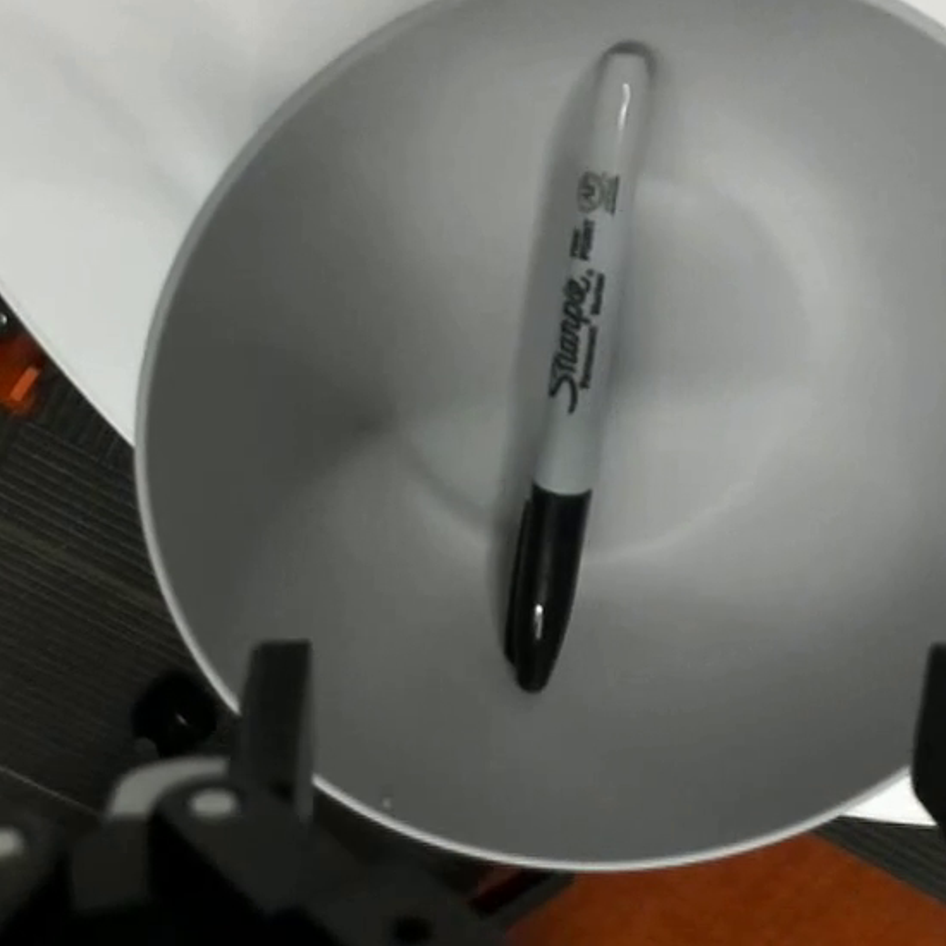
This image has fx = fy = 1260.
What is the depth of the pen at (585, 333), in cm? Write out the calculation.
Actual span ≈ 13.1 cm
Endpoints: (526, 688), (634, 47)
Apparent span = sqrt((634 - 526)^2 + (688 - 47)^2) = 650 px
Depth = focal length * actual span / apparent span = 1260 * 13.1 / 650 = 25.4 cm
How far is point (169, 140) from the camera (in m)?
0.261
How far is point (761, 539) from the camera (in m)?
0.277
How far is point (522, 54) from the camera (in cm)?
21.1
